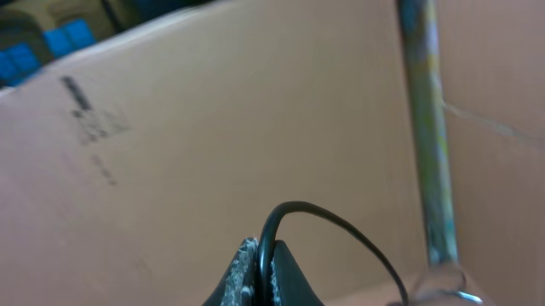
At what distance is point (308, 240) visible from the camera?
66.0cm

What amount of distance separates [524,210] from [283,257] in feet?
1.682

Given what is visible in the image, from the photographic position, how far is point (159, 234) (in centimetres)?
62.9

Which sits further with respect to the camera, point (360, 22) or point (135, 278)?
point (135, 278)

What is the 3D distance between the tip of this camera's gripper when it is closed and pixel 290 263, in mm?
22

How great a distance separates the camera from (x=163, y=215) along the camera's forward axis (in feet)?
2.004

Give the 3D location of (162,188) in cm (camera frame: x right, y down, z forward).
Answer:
(-22.9, 7.8, 58.5)

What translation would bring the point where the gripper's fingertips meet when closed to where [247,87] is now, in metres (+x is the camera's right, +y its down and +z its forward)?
(-0.041, -0.154, 0.415)

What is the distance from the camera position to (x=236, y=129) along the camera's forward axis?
541 mm

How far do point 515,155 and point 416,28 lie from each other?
10.69 inches

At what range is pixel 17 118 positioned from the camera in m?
0.515

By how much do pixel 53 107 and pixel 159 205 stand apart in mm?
274

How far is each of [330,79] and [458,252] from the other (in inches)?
21.17

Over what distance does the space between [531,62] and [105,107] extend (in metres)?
0.651

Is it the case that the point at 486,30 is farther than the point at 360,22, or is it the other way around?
the point at 360,22

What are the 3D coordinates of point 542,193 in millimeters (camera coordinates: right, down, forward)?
(371, 57, 374)

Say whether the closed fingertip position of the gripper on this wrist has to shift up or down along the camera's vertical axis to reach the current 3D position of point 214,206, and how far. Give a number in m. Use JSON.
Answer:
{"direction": "down", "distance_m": 0.085}

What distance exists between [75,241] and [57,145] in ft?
0.779

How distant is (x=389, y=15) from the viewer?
1.555ft

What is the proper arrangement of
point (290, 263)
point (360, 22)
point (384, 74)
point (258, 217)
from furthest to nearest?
point (258, 217) > point (384, 74) > point (360, 22) > point (290, 263)

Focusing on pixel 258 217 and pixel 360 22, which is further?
pixel 258 217

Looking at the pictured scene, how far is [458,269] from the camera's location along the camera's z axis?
2.291ft

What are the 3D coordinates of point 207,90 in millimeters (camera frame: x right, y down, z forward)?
(-115, -113, 508)

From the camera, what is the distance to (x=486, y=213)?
505mm

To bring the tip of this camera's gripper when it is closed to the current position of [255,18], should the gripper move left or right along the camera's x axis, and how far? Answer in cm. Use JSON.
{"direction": "left", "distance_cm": 2.5}

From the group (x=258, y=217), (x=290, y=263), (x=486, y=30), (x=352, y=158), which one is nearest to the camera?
(x=290, y=263)

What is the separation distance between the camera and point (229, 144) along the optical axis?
552 millimetres
